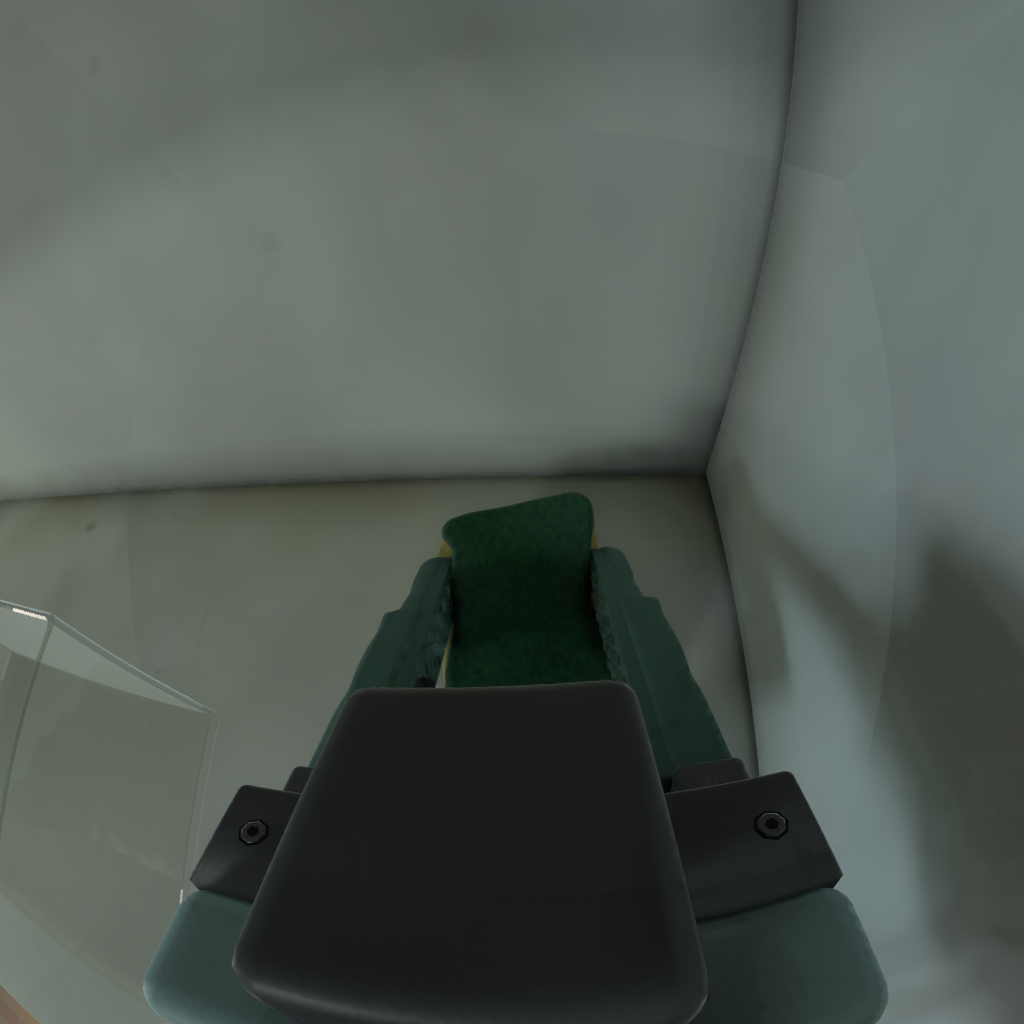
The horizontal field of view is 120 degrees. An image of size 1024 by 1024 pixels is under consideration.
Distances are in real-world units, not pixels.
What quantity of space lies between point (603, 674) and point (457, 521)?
69mm

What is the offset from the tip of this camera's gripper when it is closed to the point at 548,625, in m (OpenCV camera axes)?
(0.008, 0.014, -0.018)

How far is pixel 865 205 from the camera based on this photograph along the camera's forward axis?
0.086 m

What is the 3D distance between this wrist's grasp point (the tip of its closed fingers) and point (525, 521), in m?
0.018

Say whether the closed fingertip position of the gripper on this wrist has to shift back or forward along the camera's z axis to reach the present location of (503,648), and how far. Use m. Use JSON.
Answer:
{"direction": "back", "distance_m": 0.022}

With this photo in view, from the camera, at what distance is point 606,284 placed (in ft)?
0.578

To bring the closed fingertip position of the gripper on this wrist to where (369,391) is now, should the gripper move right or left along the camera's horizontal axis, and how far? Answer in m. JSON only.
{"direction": "left", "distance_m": 0.073}

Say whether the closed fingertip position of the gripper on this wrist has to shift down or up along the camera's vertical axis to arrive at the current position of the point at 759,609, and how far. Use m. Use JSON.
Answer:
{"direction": "down", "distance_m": 0.019}

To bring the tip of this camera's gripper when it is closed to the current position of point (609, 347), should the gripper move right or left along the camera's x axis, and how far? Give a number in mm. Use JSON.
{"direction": "right", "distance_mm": 38}

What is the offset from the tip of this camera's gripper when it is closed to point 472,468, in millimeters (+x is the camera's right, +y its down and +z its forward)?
(-26, -46, 102)

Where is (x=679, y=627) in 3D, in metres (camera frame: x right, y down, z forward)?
(0.076, 0.053, 0.210)

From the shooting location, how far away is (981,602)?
63 mm

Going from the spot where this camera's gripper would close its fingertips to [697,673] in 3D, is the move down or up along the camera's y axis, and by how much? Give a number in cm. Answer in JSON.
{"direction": "down", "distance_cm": 4.9}

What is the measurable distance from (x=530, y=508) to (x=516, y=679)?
2.34 inches

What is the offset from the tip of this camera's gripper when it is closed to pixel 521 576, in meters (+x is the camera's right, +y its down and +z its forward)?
(-0.001, -0.001, -0.010)

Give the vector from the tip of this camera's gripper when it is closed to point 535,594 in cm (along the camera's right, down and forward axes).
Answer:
(0.4, 0.5, -1.3)

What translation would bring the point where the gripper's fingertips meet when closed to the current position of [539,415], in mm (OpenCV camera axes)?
(10, -69, 68)

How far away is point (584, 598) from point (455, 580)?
4.1cm

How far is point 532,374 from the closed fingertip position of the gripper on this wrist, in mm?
97

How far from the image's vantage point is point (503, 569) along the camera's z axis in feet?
0.519
